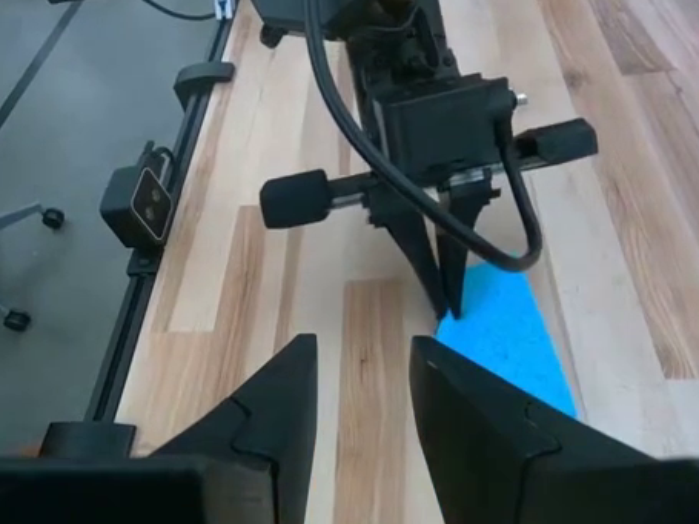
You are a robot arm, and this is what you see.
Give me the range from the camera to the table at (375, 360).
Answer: roughly 31.3 cm
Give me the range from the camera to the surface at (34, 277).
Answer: roughly 164.2 cm
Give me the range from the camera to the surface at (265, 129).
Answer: roughly 46.2 cm
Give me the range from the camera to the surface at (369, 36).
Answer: roughly 25.7 cm
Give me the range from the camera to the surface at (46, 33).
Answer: roughly 274.9 cm
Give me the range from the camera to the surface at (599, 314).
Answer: roughly 31.2 cm
